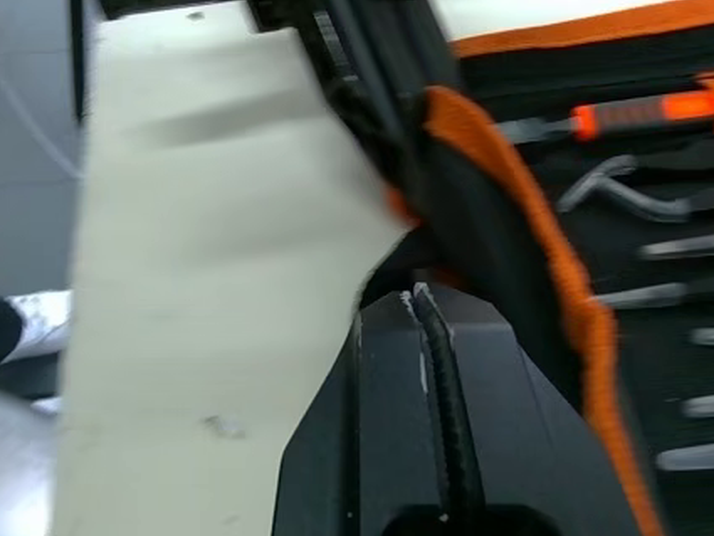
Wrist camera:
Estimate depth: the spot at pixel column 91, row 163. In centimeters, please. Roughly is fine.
19 centimeters
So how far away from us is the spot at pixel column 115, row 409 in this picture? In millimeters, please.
139 millimeters
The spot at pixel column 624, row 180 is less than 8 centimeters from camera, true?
nope
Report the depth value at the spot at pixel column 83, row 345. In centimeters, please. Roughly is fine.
15 centimeters
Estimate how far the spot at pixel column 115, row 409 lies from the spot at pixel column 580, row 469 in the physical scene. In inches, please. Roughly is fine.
4 inches
